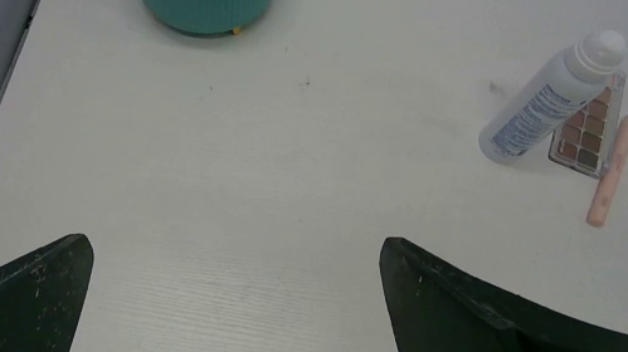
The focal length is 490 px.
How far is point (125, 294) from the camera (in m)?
0.403
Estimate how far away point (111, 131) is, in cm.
45.8
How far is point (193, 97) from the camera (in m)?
0.475
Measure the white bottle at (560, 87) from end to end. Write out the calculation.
True size ≈ 14.9 cm
Edges: (483, 150), (622, 37)
Apparent size = sqrt((622 - 483)^2 + (150 - 37)^2) = 179 px
